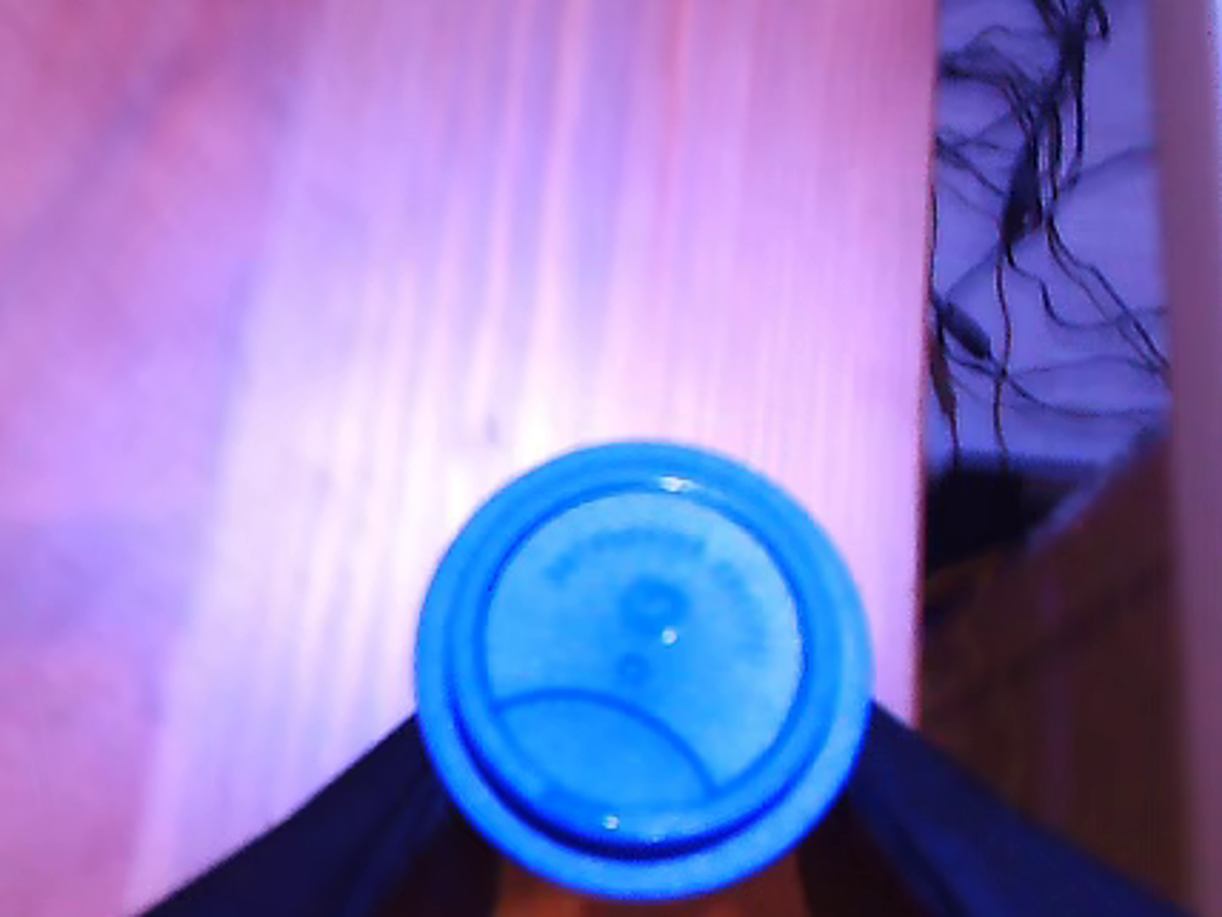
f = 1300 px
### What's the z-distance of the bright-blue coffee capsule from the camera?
about 9.8 cm

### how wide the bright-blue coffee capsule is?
about 3.4 cm

